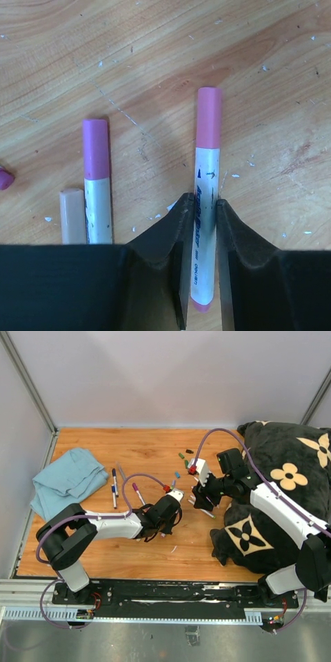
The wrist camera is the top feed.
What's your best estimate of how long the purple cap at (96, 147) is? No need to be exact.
Around 31 millimeters, longest side.
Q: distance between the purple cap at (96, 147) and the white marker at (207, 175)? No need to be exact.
Estimated: 57 millimeters.
